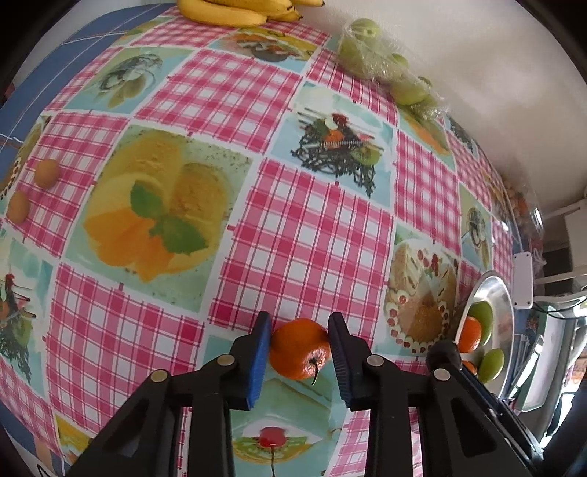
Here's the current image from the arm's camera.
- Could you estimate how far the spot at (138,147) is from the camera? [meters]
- It's about 0.125 meters away.
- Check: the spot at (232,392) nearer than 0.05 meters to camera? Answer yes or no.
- No
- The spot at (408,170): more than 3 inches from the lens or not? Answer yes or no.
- Yes
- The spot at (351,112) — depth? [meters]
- 0.199 meters, roughly.
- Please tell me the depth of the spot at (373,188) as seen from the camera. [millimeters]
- That's 190 millimeters.
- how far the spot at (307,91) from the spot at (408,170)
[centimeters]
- About 13.7 centimeters, straight-line.
